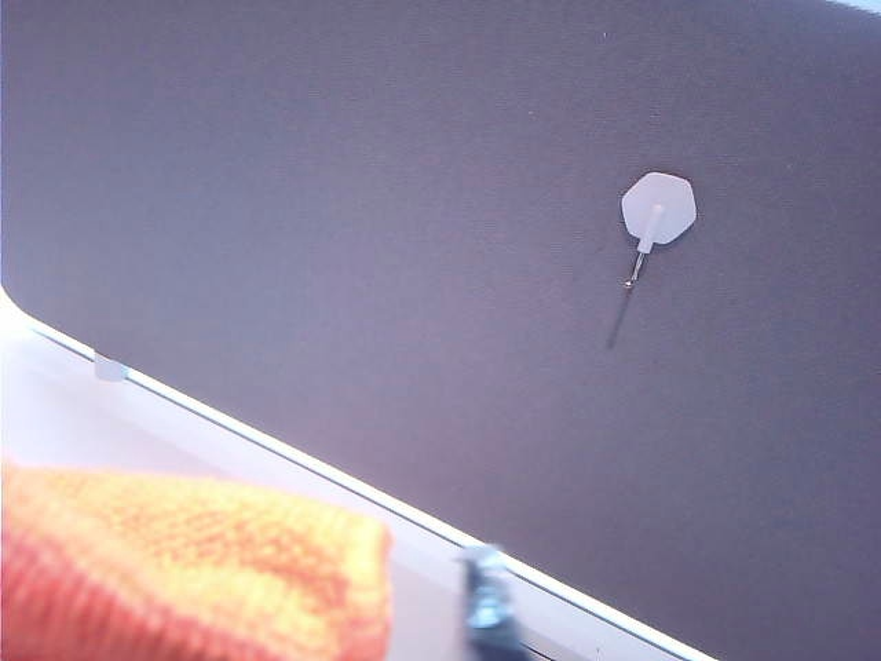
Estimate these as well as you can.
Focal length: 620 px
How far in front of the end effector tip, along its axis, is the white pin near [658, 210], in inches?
8 inches
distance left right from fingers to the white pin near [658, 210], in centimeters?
10 centimeters to the right
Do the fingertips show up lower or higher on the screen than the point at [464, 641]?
higher
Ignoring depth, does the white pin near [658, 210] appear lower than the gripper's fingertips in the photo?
no
